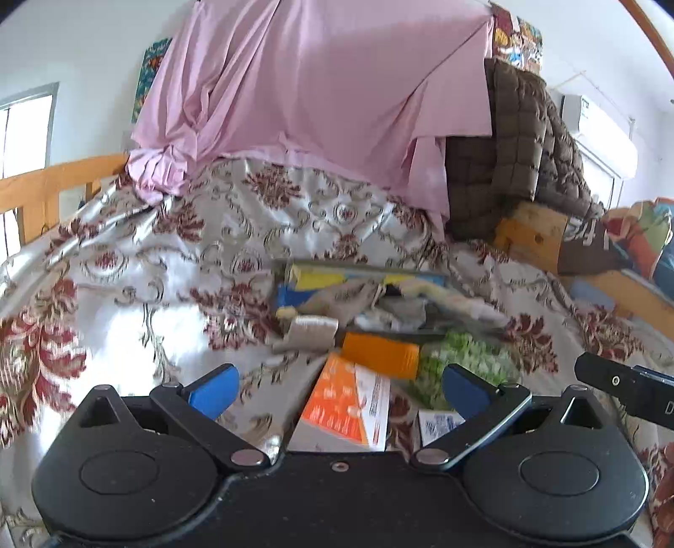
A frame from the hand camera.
distance from the floral bedspread near (126, 269) to point (319, 28) is roughly 45.1 inches
The Euclidean distance from the orange foam block near (381, 354) to the orange-and-white cardboard box near (346, 406) measures 3.8 inches.
Going straight from point (224, 353) to point (528, 402) covers 13.6 inches.
Relative to the camera, the orange-and-white cardboard box near (346, 406) sits at a depth of 11.0 inches.
In camera coordinates, the orange foam block near (381, 354) has a depth of 14.2 inches.
The actual distance between point (570, 94) and point (204, 52) is close to 73.8 inches.
Point (543, 181) and point (391, 413) sit about 34.8 inches from each other.
